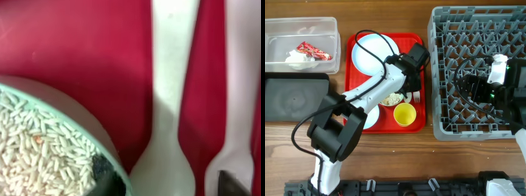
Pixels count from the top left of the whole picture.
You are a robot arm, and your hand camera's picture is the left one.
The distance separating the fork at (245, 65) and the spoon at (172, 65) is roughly 1.2 inches.
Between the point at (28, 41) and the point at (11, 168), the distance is 2.0 inches.
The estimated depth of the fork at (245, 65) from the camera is 4.3 inches.
